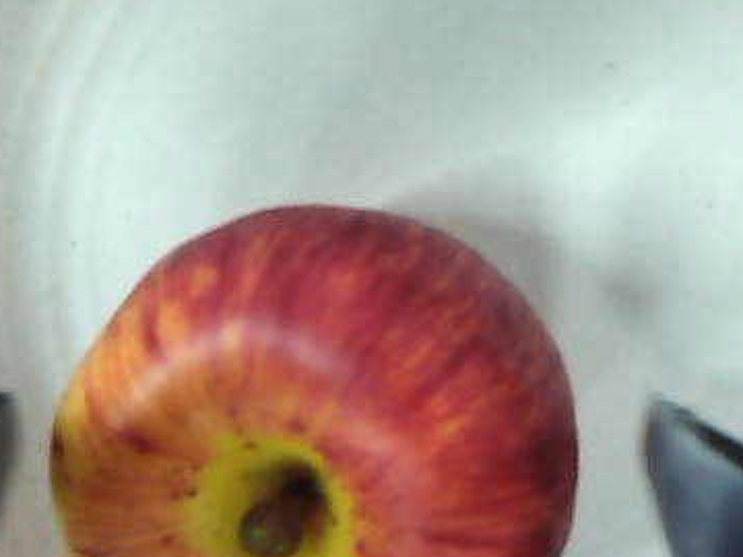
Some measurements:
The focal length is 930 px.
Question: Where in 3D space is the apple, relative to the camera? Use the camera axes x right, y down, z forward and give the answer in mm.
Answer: -4, 22, 108

